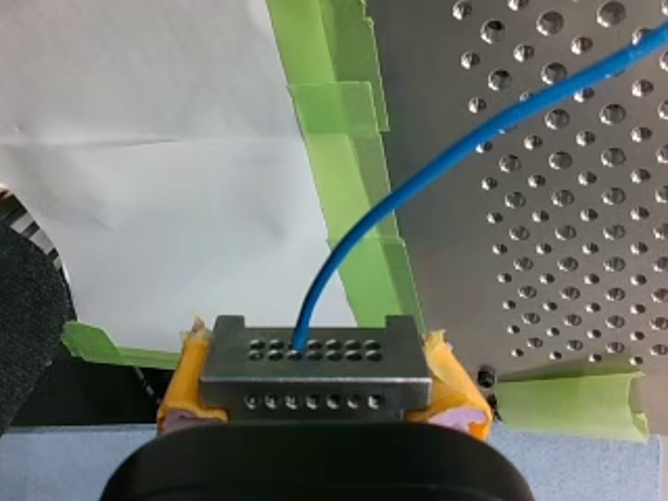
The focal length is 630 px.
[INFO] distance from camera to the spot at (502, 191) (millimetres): 291
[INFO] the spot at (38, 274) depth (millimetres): 488
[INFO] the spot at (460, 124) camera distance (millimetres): 274
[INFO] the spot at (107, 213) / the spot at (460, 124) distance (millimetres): 256
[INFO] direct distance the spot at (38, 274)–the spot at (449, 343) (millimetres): 324
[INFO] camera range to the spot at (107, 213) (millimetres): 421
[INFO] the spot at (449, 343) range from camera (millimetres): 378
